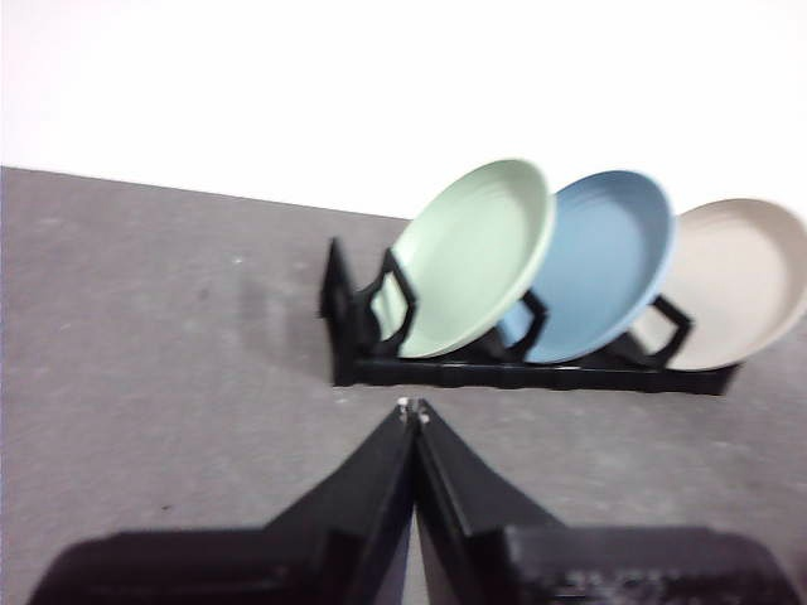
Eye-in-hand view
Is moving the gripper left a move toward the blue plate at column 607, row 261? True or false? false
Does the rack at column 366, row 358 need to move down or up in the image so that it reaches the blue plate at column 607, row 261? up
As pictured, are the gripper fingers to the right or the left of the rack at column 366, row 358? right
